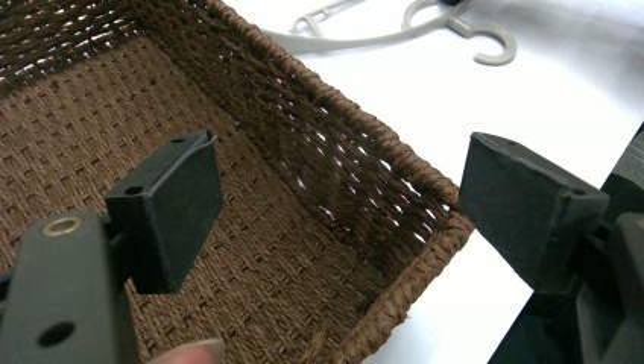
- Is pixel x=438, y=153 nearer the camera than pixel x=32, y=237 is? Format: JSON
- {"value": false}
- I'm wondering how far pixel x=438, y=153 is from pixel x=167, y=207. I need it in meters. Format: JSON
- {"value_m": 0.255}
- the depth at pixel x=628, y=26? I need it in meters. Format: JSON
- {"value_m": 0.407}
